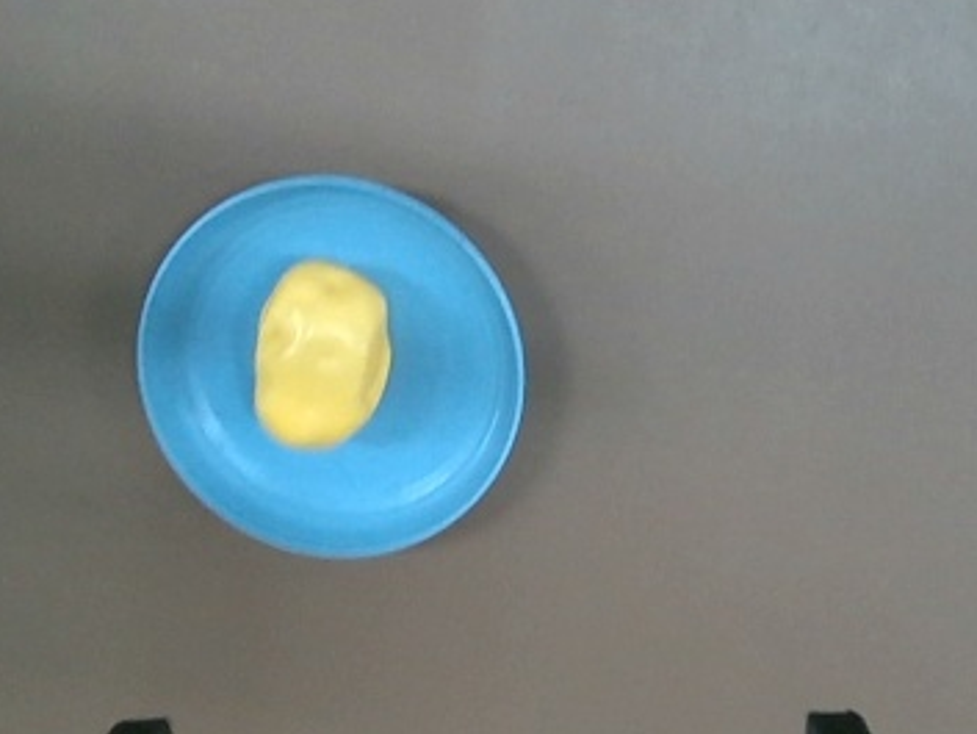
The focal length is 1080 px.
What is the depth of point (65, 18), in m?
0.532
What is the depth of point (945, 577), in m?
0.573
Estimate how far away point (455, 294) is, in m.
0.543
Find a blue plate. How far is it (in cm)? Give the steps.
Position in the image: (375, 494)
Endpoints: (139, 367), (521, 367)
Span in the image = 521 - 139 = 382 px
Real span ≈ 19.6 cm
Depth = focal length × real span / span in the image = 1080 × 19.6 / 382 = 55.4 cm
